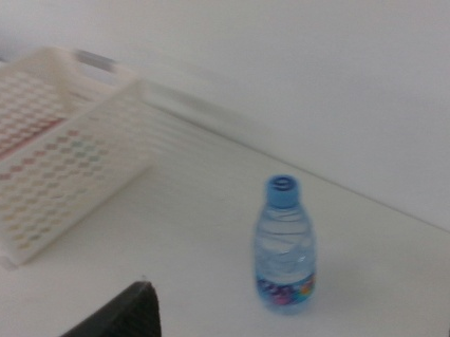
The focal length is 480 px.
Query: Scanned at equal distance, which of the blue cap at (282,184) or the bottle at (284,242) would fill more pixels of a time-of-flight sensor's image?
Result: the bottle
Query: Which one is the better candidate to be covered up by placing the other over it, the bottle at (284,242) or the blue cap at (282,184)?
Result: the blue cap
